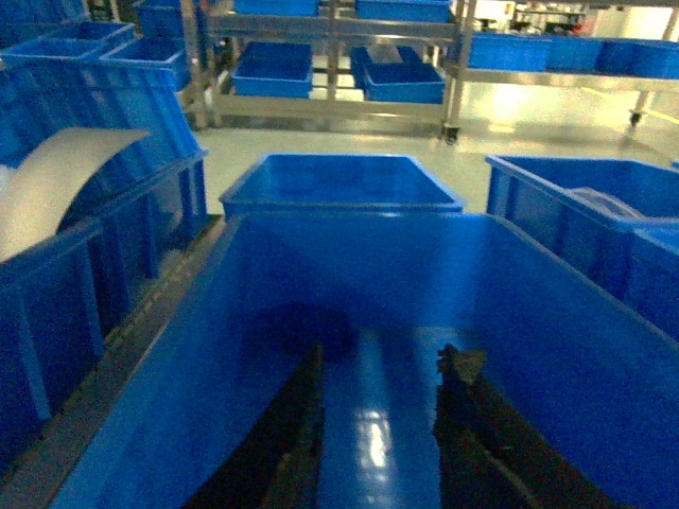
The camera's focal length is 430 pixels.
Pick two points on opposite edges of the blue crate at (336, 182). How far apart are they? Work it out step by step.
Actual span ≈ 31.6 cm
Edges: (233, 185), (438, 181)
Span in pixels = √((438 - 233)² + (185 - 181)²) = 205 px
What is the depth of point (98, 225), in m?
0.451
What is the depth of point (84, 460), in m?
0.171
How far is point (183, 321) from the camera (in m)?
0.273
